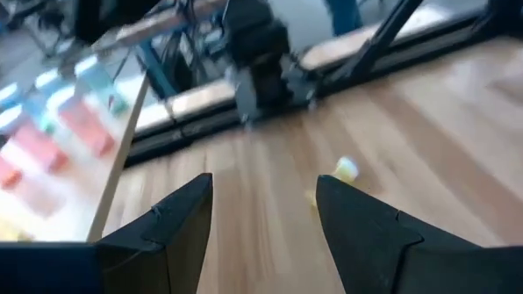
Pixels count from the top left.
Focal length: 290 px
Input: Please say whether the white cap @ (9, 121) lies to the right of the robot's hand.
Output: No.
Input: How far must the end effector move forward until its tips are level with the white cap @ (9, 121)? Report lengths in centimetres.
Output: Approx. 13.8 cm.
